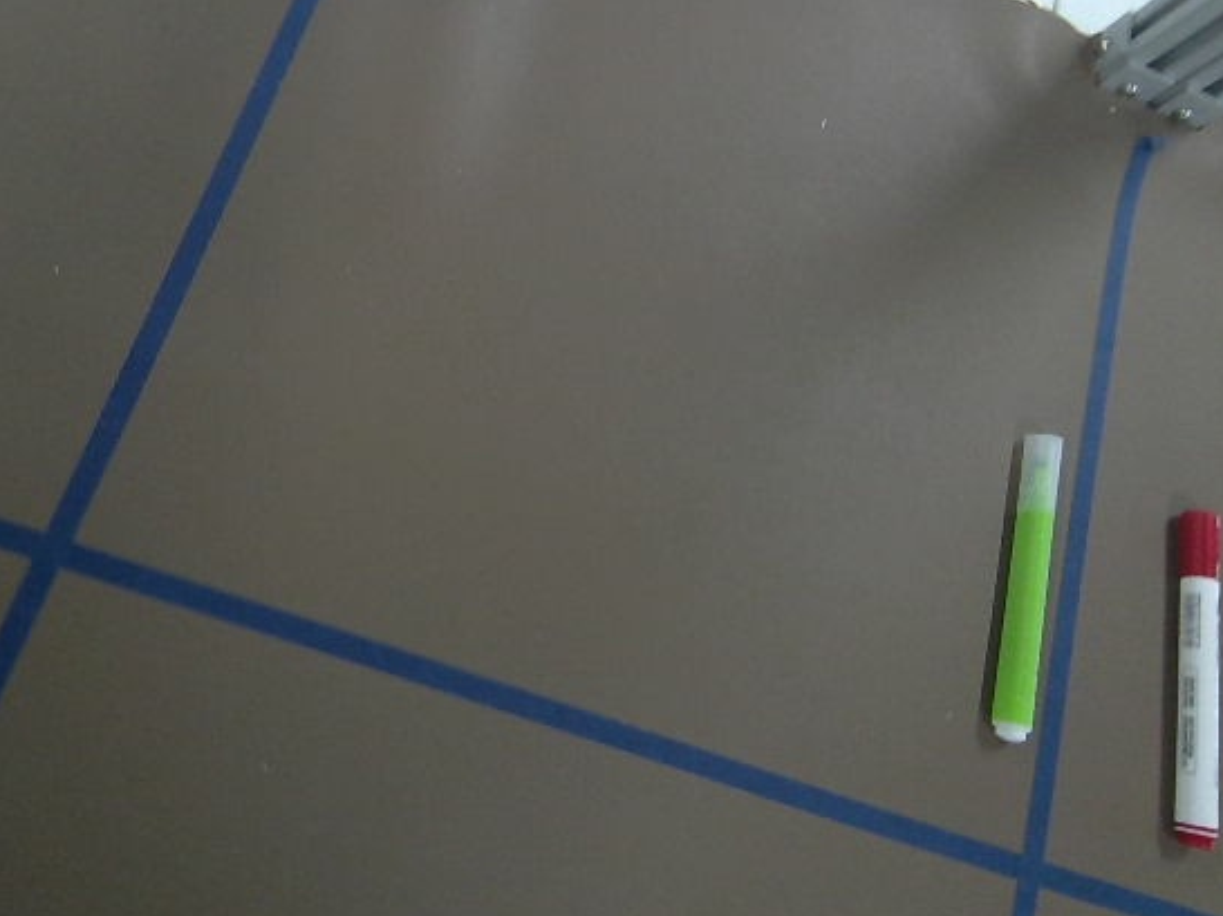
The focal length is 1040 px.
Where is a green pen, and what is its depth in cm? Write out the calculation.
Location: (1018, 666)
Edges: (1010, 742), (1043, 435)
Span in pixels = √((1043 − 1010)² + (742 − 435)²) = 309 px
Physical span ≈ 13.4 cm
Distance from the camera = focal length × physical span / span in pixels = 1040 × 13.4 / 309 = 45.1 cm
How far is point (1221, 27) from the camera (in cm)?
46.8
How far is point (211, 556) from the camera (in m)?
0.385
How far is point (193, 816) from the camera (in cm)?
36.4
